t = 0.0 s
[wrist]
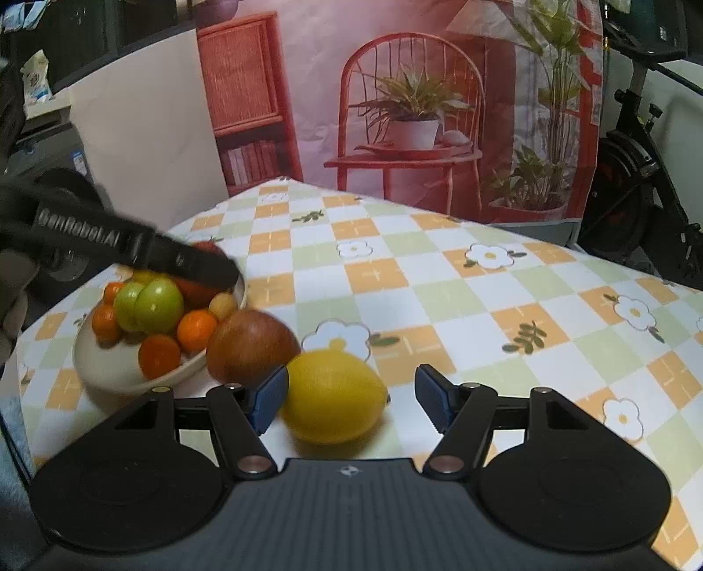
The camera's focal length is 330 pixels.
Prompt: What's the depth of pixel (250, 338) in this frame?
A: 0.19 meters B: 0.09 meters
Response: A

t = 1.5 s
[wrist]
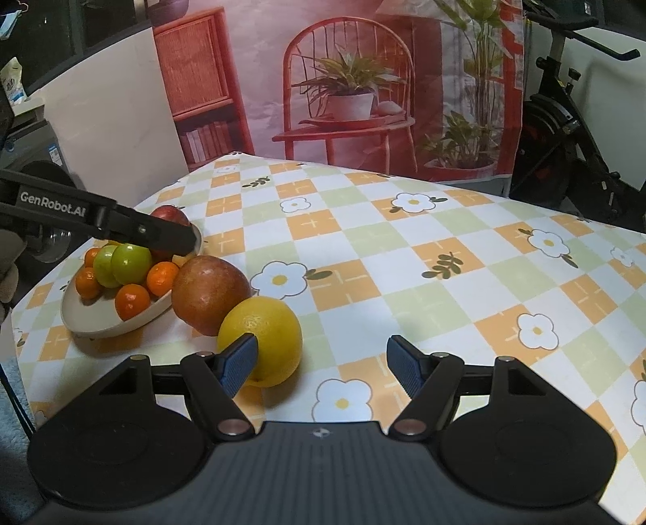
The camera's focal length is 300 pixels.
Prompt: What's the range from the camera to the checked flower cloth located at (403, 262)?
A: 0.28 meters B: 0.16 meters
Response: A

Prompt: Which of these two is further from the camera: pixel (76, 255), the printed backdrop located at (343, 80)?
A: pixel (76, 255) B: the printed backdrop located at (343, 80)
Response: B

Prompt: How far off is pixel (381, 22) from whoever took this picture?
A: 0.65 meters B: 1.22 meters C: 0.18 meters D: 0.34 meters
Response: A

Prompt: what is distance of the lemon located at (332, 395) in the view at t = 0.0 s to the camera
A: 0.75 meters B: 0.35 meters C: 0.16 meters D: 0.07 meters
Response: C

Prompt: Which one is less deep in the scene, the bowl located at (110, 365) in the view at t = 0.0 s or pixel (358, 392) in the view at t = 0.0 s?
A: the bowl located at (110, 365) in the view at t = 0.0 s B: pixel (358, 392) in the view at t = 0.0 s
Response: B

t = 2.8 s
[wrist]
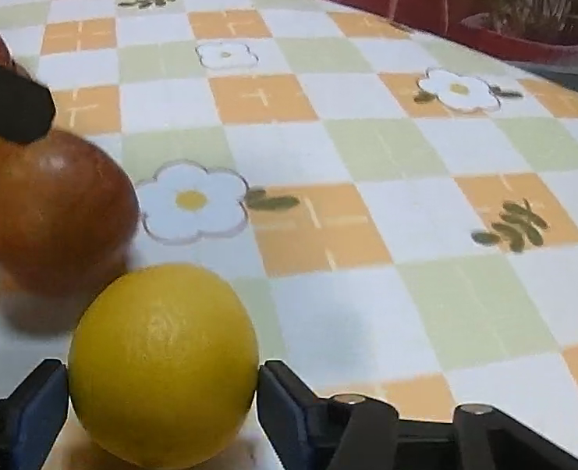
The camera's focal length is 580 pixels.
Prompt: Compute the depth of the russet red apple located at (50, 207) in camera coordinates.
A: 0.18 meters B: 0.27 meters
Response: A

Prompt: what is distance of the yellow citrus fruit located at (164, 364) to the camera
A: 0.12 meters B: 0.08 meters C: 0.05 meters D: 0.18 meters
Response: A

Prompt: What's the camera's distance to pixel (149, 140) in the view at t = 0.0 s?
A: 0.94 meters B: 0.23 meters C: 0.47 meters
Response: A

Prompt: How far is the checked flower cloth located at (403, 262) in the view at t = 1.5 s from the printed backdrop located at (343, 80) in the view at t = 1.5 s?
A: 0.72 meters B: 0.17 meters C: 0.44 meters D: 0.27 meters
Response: A

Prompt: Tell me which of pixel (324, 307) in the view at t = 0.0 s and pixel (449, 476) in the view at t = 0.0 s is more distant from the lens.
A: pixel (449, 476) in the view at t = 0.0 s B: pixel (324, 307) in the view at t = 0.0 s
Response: B

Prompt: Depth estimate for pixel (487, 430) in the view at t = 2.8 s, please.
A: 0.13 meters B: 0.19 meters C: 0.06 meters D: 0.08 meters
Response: D

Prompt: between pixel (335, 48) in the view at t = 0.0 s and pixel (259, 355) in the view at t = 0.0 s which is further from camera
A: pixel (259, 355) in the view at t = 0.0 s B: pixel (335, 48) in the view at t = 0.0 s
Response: B

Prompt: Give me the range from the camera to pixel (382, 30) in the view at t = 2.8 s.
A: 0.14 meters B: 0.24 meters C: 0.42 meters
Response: C

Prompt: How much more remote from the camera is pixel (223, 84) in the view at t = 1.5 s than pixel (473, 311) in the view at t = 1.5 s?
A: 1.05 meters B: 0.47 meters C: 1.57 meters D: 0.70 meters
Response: B

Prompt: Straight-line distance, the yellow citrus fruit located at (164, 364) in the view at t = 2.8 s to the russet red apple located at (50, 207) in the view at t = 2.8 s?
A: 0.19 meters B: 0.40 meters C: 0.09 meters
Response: C

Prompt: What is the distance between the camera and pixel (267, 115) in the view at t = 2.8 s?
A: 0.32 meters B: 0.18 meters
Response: A

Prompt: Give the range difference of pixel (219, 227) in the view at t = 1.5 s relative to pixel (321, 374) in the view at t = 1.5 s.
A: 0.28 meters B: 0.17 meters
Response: B

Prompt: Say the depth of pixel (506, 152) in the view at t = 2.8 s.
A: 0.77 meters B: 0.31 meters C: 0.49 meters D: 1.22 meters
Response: B

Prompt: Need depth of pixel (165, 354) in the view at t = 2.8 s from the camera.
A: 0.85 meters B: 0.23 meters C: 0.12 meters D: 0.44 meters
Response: C

